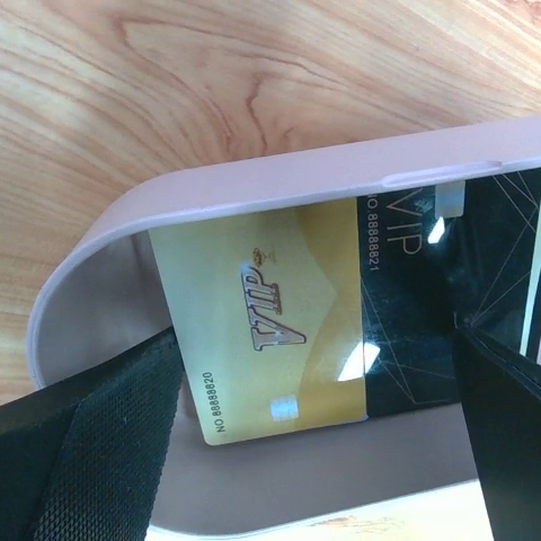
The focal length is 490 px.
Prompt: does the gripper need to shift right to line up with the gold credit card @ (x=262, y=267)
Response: No

